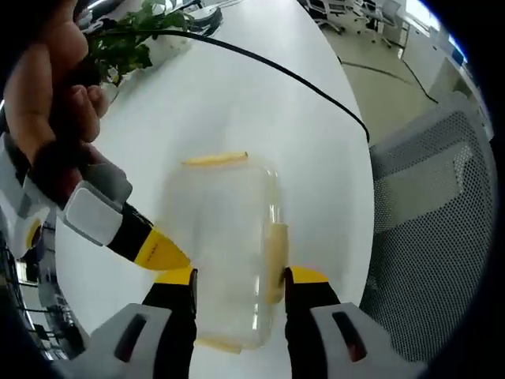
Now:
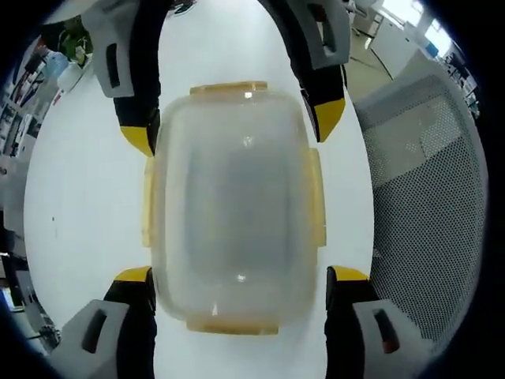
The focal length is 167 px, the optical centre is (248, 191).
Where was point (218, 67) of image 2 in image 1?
[234, 111]
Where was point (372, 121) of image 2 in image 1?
[387, 169]
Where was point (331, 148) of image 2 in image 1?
[332, 206]
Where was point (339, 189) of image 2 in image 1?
[333, 248]
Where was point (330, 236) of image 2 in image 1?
hidden
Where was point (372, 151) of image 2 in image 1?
[384, 201]
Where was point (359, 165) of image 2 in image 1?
[361, 223]
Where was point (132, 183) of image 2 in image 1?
[157, 217]
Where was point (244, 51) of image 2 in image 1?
[260, 90]
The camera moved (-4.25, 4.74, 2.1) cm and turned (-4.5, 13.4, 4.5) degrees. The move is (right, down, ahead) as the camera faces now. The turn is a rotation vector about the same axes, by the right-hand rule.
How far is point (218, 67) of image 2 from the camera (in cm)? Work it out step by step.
In image 1: (234, 111)
Lens distortion: too large to triangulate
Estimated depth ≈ 20.3 cm
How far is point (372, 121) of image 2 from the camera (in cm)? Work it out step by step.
In image 1: (387, 169)
Lens distortion: too large to triangulate
Estimated depth ≈ 18.4 cm
